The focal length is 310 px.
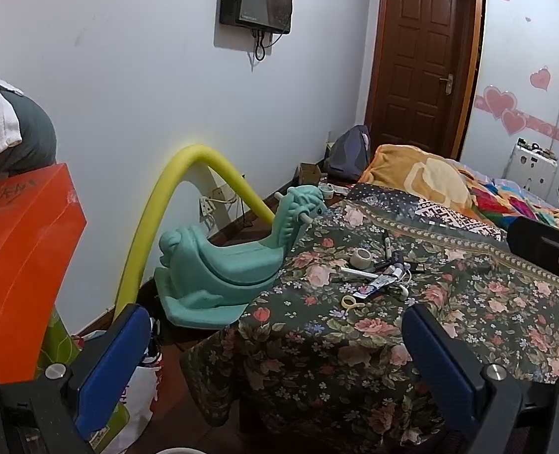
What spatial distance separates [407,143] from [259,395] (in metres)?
2.931

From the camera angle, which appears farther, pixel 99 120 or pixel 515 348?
pixel 99 120

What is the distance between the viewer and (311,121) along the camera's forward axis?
193.8 centimetres

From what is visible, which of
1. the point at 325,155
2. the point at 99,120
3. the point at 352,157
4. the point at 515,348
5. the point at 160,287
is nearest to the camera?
the point at 515,348

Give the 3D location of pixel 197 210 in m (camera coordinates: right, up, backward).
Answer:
(-0.322, 0.065, -1.168)

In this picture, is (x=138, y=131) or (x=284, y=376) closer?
(x=284, y=376)

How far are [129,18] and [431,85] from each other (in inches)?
108.23

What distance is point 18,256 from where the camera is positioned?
0.185m

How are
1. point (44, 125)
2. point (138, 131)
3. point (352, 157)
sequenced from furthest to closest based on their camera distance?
point (352, 157) > point (138, 131) > point (44, 125)

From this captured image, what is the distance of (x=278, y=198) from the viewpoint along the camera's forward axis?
5.316 ft

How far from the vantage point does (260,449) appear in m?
0.636

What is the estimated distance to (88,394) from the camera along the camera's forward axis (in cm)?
6.5

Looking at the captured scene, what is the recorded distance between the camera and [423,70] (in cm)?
242.4

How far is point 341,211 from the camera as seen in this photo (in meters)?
0.708

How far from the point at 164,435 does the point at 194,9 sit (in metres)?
1.265

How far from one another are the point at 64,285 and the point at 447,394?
90.9 cm

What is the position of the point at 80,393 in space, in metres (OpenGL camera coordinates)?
(-0.056, -0.047, -0.062)

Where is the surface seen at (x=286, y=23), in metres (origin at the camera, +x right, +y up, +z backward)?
(0.033, 0.877, -1.106)

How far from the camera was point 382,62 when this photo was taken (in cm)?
257.5

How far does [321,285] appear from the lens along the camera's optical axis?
1.648ft

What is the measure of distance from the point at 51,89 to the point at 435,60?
2.996 m

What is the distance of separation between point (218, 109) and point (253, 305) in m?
0.868
